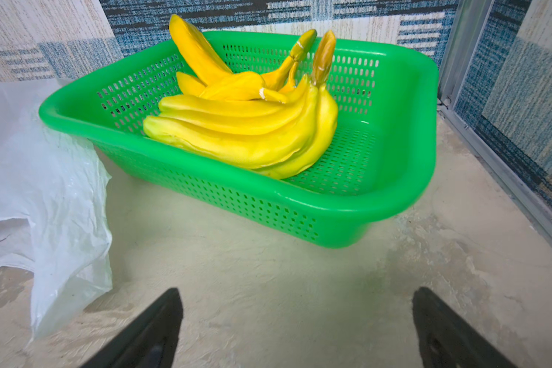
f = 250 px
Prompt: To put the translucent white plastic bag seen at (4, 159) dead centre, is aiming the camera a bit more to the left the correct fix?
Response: yes

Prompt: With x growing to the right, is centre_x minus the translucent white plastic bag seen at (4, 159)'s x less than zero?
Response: no

